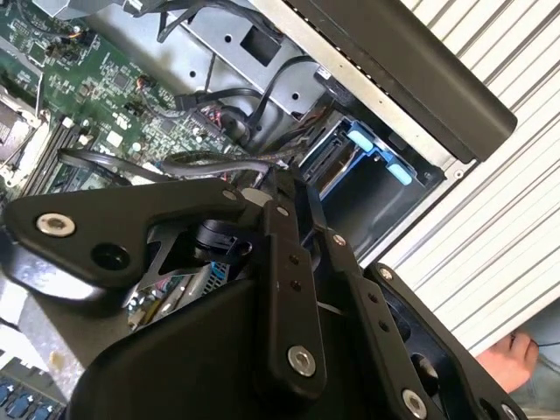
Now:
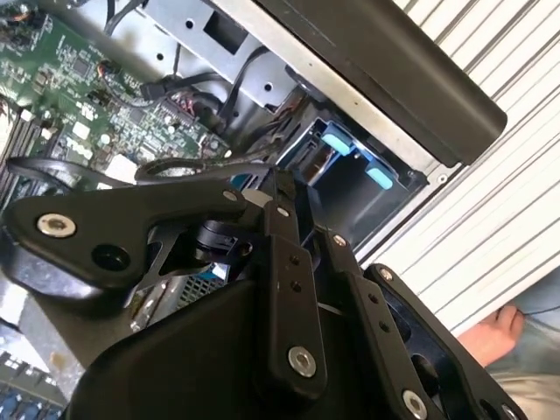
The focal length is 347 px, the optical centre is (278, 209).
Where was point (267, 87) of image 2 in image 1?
[294, 96]
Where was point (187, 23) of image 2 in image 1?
[226, 37]
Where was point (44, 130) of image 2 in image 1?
[81, 137]
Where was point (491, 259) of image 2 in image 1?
[503, 278]
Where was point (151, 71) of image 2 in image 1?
[184, 86]
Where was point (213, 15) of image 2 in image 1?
[251, 30]
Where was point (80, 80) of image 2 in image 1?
[118, 93]
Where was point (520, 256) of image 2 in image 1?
[532, 276]
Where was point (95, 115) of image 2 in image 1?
[129, 125]
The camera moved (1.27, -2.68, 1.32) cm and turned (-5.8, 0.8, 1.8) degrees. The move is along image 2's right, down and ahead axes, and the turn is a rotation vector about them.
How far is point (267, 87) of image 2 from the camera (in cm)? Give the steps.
Same point in image 1: (294, 96)
Lens distortion: small
Without the rotation = (294, 96) rotated by (5.8, -0.8, -1.8) degrees = (285, 55)
Shift in y = 55 − 87 = -32 px
Pixels from centre = 55 − 209 = -154 px
Depth = (focal length × move down − pixels from centre × move ahead) / shift = (347 × (-2.68) − (-154) × 1.32) / (-32) = (-929.96 − (-203.28)) / (-32) = -726.68 / (-32) = 22.7 cm
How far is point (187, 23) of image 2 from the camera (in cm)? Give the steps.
Same point in image 1: (226, 37)
Lens distortion: small
Without the rotation = (226, 37) rotated by (5.8, -0.8, -1.8) degrees = (212, -8)
Shift in y = -8 − 23 = -31 px
Pixels from centre = -8 − 209 = -217 px
Depth = (focal length × move down − pixels from centre × move ahead) / shift = (347 × (-2.68) − (-217) × 1.32) / (-31) = (-929.96 − (-286.44)) / (-31) = -643.52 / (-31) = 20.8 cm
